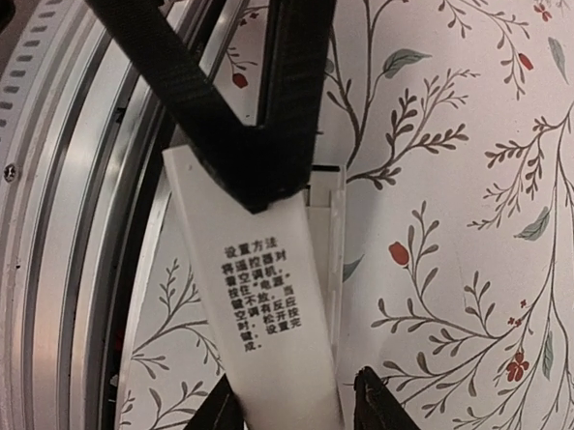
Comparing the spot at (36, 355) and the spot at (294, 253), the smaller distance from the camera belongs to the spot at (294, 253).
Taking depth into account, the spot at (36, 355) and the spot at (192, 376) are 0.097 m apart.
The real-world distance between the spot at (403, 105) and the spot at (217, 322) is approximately 0.120 m.
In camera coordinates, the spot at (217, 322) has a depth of 0.073 m.
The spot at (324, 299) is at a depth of 0.109 m.
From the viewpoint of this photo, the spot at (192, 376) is 0.133 m away.
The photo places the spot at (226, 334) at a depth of 0.074 m.
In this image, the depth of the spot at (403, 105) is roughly 0.137 m.
